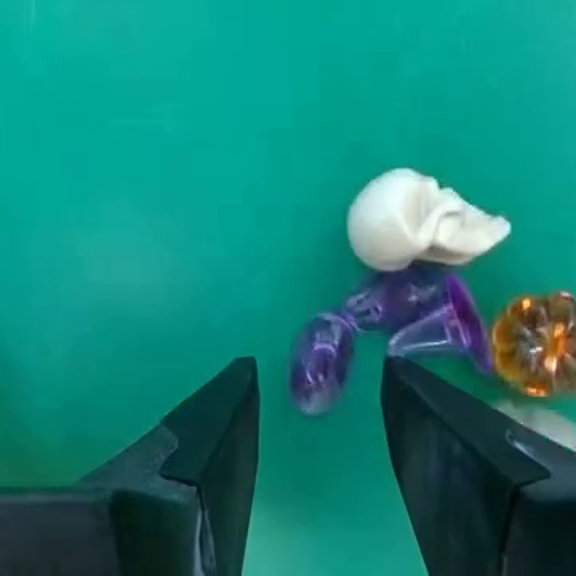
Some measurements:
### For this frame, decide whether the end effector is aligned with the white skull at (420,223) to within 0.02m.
no

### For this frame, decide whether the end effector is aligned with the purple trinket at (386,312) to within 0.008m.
no

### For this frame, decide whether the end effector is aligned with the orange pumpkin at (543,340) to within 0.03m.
no

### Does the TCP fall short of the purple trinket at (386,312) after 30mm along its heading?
no

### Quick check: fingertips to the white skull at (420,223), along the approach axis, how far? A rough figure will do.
Roughly 1cm ahead of the tips.

